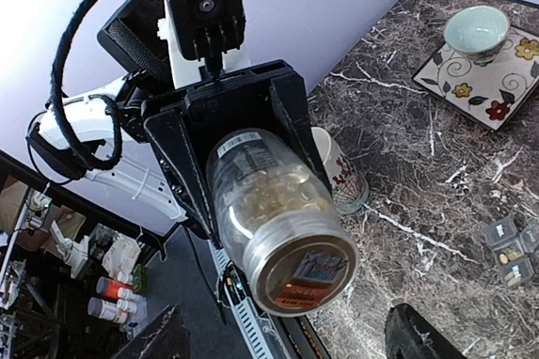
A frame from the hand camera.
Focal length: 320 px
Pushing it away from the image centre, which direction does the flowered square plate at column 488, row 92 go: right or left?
right
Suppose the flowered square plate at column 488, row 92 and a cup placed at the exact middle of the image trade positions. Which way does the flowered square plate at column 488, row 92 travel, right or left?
left
